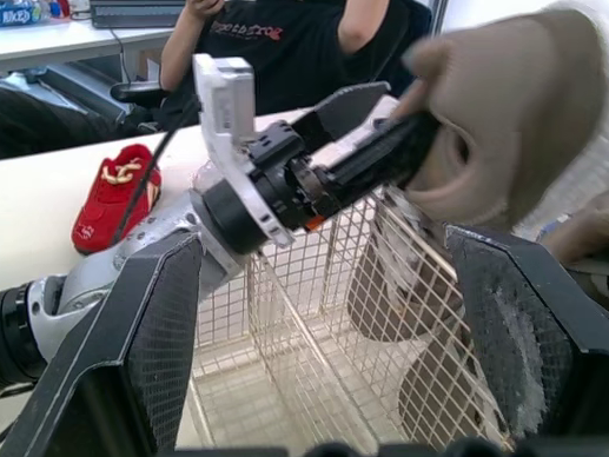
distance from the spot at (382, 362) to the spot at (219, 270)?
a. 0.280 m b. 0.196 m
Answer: b.
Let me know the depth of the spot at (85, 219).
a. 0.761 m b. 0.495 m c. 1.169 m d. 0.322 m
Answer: b.
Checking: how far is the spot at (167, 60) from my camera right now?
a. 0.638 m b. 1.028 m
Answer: b.
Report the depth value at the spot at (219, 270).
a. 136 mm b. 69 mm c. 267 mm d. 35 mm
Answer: c.
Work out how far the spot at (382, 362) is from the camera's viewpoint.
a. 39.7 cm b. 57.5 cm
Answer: a.
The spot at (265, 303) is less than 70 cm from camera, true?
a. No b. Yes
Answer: b.
